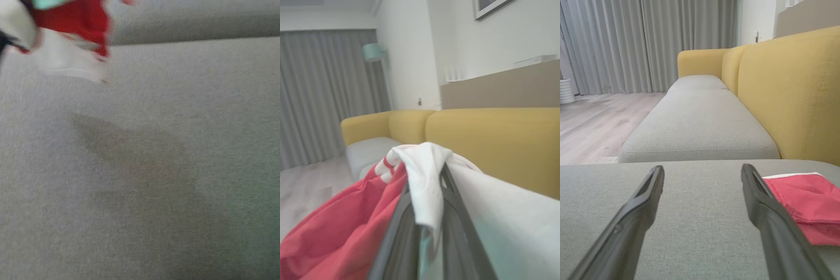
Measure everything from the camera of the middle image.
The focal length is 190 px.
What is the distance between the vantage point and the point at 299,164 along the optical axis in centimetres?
325.0

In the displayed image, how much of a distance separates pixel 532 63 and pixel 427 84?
3.971 feet

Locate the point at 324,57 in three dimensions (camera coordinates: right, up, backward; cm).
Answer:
(-156.3, 135.6, -321.9)

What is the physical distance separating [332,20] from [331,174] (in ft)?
8.000

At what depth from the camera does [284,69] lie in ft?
9.972

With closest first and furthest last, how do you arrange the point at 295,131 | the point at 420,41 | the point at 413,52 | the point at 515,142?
the point at 515,142, the point at 420,41, the point at 413,52, the point at 295,131

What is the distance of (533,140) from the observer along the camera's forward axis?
0.726 meters

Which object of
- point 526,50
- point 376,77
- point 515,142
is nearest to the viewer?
point 515,142

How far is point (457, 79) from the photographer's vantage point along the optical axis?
1962 mm

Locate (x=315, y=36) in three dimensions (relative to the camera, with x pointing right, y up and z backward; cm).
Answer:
(-166.4, 166.3, -312.6)

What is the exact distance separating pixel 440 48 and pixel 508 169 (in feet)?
4.739

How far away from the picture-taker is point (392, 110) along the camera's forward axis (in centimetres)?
358.8

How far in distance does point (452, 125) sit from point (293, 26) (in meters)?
3.138

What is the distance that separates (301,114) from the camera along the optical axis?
3204 millimetres

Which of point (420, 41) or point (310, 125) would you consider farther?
point (310, 125)

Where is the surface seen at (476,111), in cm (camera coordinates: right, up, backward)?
(35.0, 17.9, -117.0)

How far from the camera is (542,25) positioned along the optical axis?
1147 millimetres

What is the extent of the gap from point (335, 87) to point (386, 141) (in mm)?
1741

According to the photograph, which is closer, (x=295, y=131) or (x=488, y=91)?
(x=488, y=91)

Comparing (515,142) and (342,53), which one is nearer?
(515,142)

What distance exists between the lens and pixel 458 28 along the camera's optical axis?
1.850 m

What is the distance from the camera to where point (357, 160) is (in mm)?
1743

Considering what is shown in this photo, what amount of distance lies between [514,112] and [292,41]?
138.35 inches
